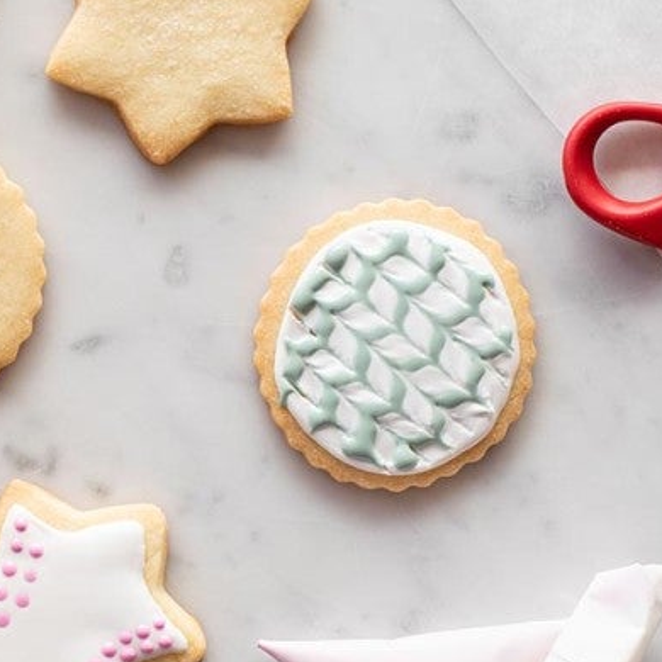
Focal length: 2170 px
Taking 0.9 metres as the threshold, is the six-pointed star cookie at 60,618 beyond it from the camera? (Y/N)
Answer:
N
distance from camera to the sugar cookie at 396,343?
Answer:
I'd estimate 0.592 metres.
What's the distance from my viewpoint to point 562,275?
Answer:
I'd say 0.603 metres.
What's the camera's distance to point 401,333?
Answer:
About 0.593 metres from the camera.
In this picture, how far from the camera is point 374,467?
Answer:
It's roughly 0.594 metres from the lens.
What's the depth of point 43,552 in this frame?
Answer:
The depth is 0.592 metres.
